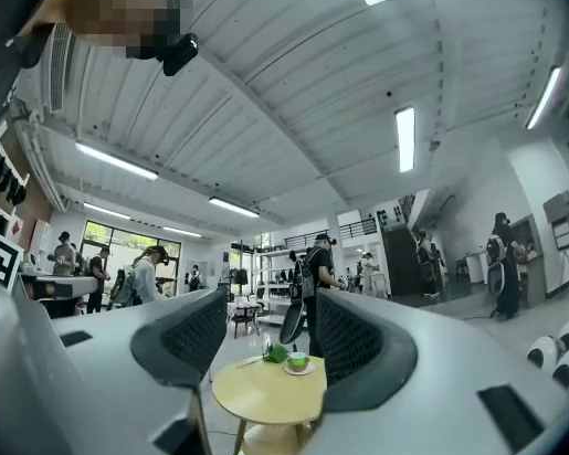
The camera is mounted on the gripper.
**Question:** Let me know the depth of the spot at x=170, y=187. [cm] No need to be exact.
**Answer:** It's roughly 277cm from the lens.

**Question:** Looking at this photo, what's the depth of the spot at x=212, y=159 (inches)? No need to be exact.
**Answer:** It's roughly 88in from the lens.

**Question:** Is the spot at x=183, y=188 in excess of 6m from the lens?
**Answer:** no

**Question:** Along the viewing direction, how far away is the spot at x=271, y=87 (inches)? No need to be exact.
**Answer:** I'd estimate 52in.

